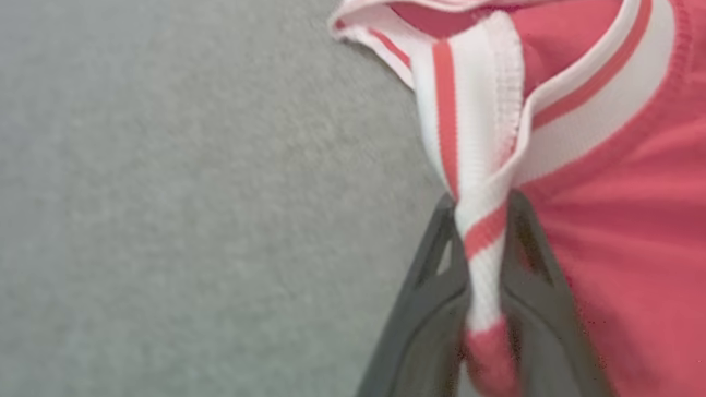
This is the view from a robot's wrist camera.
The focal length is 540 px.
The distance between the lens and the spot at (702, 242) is 11.3 centimeters.
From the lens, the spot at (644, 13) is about 13.7 centimeters away.
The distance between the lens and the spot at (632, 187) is 12.0 centimeters.
